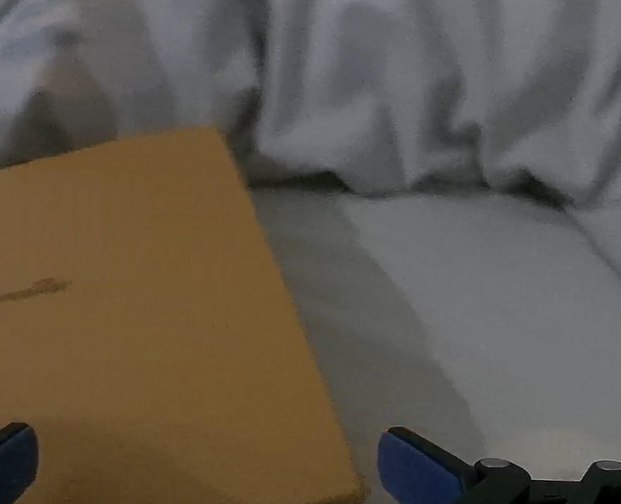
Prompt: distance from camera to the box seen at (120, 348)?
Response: Close to 18.2 centimeters.

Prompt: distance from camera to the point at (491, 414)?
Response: Close to 21.5 centimeters.

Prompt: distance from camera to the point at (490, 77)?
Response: Close to 30.1 centimeters.

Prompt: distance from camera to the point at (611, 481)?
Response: Close to 7.7 centimeters.

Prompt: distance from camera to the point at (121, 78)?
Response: Close to 32.2 centimeters.

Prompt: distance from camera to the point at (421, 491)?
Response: Close to 10.6 centimeters.

